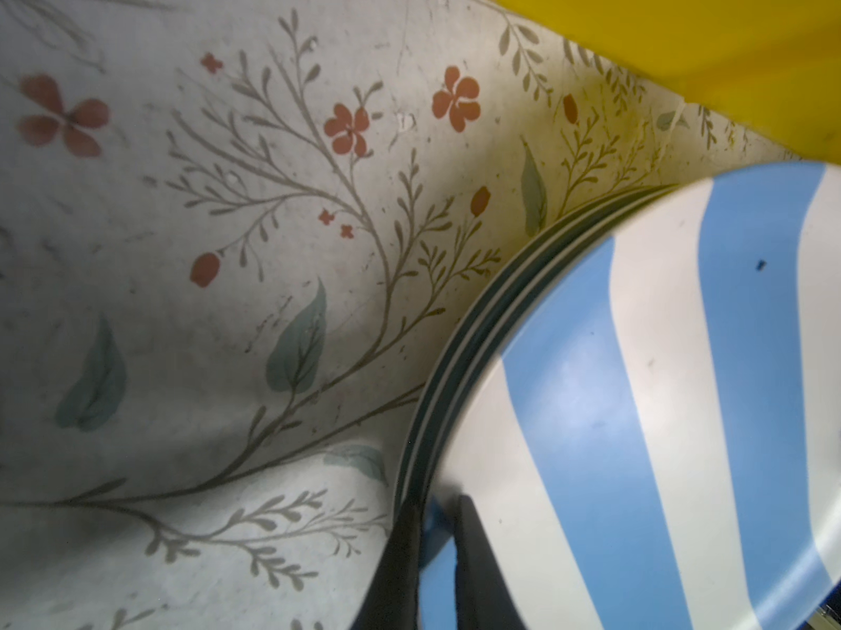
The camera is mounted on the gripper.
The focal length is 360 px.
The remaining forward travel before the fingers are even with the blue-white striped plate near x=657, y=466 is 22 mm.
The lateral shift required before the jaws line up with the blue-white striped plate near x=657, y=466 is 75 mm right.
